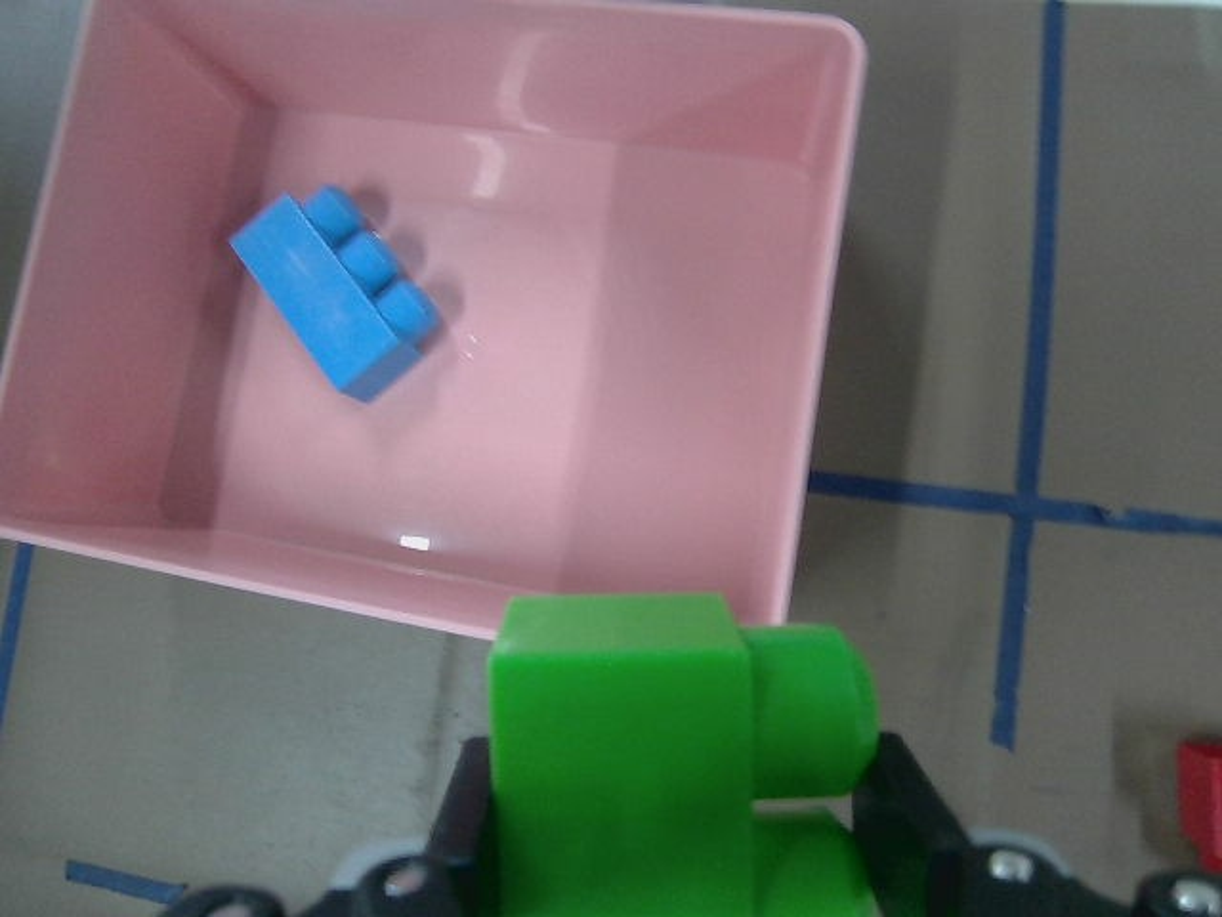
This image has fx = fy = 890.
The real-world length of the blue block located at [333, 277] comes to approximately four inches.
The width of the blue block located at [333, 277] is two inches.
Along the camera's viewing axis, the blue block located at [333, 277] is sixteen inches out.
